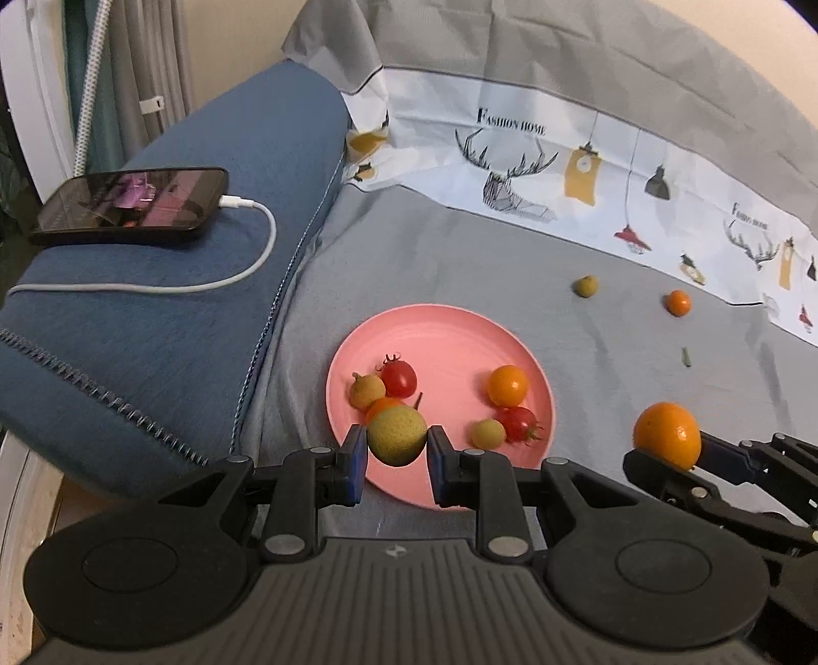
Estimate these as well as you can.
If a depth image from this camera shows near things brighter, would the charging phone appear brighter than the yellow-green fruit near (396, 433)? no
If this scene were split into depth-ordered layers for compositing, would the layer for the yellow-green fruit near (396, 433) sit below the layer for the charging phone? no
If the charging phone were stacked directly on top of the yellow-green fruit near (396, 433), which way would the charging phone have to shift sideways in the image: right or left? right
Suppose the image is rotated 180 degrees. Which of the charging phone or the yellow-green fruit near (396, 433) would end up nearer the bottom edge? the charging phone
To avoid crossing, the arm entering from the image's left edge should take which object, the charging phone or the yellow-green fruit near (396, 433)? the charging phone
